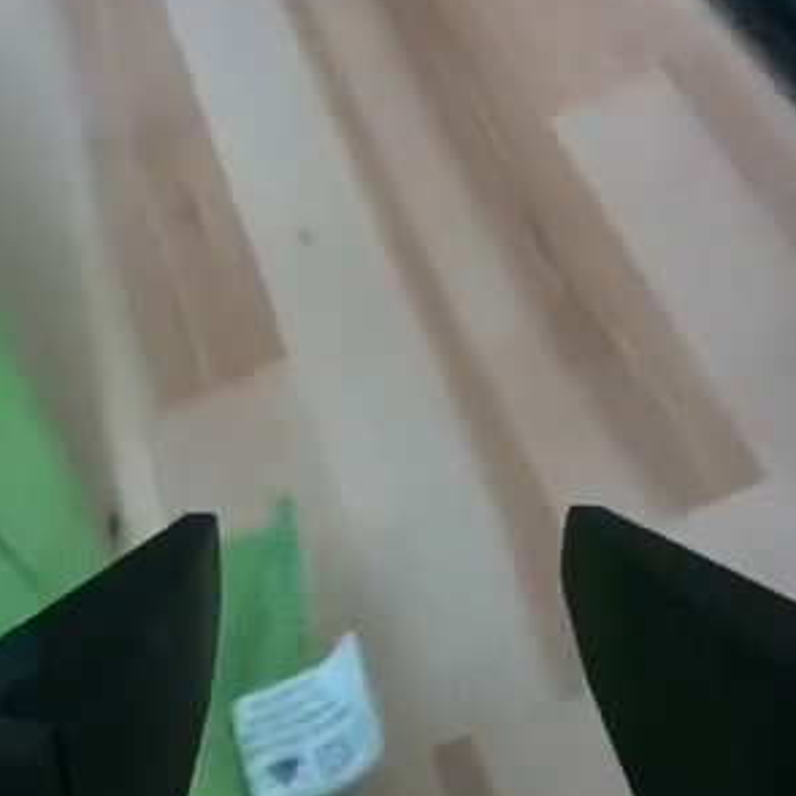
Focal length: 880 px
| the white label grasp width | 2.3 cm |
